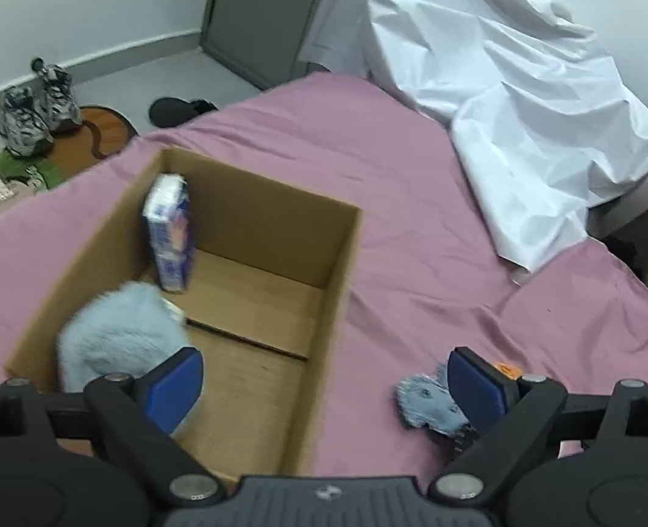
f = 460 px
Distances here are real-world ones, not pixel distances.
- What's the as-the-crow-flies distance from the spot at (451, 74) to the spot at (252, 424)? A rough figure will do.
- 566 mm
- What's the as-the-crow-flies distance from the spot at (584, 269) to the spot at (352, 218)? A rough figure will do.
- 336 mm
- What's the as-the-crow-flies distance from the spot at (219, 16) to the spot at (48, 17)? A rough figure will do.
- 611 mm
